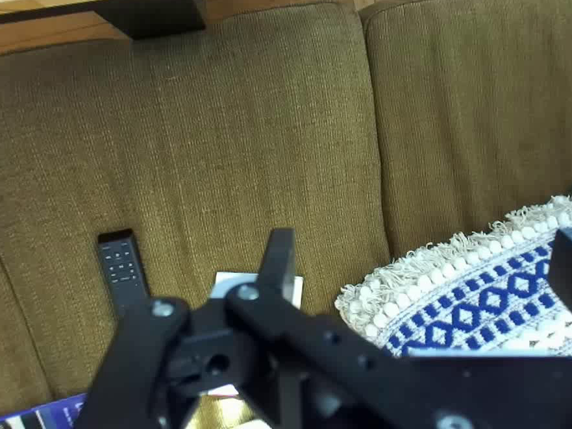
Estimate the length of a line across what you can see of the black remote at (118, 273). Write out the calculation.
Physical size ≈ 5.1 cm
Endpoints: (104, 277), (142, 267)
Size in the image = √((142 − 104)² + (277 − 267)²) = 39 px
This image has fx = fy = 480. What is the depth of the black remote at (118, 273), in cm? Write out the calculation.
Depth = focal length × physical size ÷ size in the image = 480 × 5.1 ÷ 39 = 62.8 cm
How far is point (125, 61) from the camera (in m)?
0.610
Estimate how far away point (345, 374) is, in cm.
8.1
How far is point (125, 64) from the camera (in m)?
0.610
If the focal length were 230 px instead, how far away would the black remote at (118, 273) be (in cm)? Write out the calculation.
Depth = focal length × physical size ÷ size in the image = 230 × 5.1 ÷ 39 = 30.1 cm
